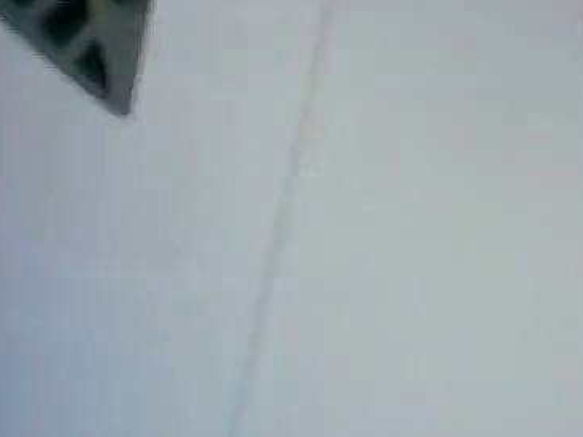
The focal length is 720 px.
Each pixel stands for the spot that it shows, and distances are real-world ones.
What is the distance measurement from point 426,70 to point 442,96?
0.48 inches

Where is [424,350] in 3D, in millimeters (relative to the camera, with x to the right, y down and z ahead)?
(60, 59, 316)

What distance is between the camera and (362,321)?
0.31 meters

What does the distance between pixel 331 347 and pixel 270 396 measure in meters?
0.03

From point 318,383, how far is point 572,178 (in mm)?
142

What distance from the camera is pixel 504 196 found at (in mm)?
297

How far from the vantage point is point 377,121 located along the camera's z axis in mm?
290

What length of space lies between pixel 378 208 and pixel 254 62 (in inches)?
3.04

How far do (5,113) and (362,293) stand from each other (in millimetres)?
158

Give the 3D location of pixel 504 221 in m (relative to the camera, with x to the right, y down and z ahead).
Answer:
(0.091, 0.001, 0.300)

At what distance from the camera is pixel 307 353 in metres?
0.32

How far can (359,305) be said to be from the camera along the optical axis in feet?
1.01

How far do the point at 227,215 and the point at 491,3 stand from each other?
135mm

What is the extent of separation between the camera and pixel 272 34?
0.28 m

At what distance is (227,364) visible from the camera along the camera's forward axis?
314mm

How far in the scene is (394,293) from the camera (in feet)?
1.00

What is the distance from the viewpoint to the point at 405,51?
0.928 feet

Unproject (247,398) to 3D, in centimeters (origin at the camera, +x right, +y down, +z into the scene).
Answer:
(-1.9, 7.9, 31.8)
